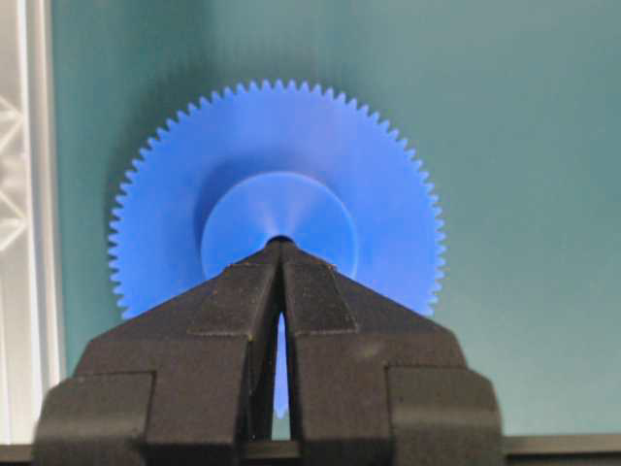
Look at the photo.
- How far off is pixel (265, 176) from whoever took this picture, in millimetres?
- 237 millimetres
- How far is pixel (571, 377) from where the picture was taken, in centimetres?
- 27.0 centimetres
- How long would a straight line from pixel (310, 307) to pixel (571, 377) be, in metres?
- 0.203 metres
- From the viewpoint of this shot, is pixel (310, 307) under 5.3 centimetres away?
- no
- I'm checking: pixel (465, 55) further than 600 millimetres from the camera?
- no
